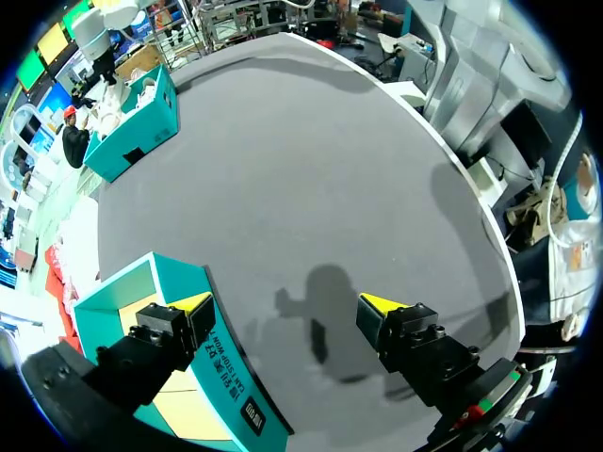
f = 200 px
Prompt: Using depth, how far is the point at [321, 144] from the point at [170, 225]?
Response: 36.6 cm

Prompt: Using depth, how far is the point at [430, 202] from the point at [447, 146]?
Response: 23.5 cm

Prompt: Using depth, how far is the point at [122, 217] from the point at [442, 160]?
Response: 83.9 cm

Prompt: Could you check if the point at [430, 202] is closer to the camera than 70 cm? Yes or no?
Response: Yes

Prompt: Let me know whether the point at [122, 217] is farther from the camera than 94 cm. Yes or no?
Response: No

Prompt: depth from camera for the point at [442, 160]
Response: 37.1 cm

